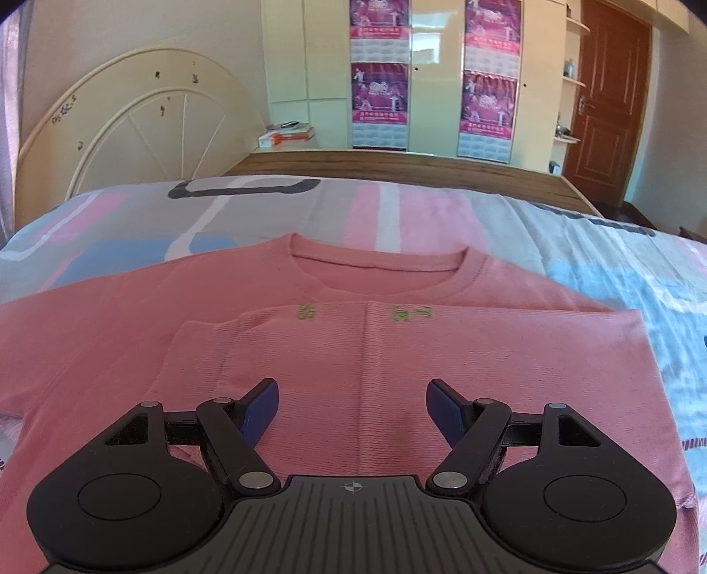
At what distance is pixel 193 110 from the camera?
1.181 meters

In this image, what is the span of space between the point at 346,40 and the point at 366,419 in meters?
2.310

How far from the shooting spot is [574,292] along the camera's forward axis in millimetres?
261

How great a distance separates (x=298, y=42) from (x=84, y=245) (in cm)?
211.3

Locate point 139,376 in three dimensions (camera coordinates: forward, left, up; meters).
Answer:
(0.203, 0.157, -0.052)

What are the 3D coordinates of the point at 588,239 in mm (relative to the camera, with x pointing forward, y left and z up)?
(329, -288, 80)

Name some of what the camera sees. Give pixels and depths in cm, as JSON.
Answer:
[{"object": "bed", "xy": [596, 264], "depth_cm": 29.3}]

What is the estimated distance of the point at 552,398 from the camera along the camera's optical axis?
0.614 ft

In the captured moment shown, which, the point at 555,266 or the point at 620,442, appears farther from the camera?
the point at 555,266

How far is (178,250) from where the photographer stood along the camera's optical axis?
32.8cm

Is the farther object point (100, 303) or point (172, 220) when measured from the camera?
point (172, 220)

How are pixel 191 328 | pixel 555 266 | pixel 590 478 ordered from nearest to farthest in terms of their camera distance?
pixel 590 478 < pixel 191 328 < pixel 555 266

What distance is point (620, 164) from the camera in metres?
2.172

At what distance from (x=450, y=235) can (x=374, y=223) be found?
0.082 metres

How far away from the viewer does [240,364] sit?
0.704ft

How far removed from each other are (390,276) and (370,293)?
2.8 centimetres

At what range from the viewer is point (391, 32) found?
1582mm

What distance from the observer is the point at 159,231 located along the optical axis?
0.364 meters
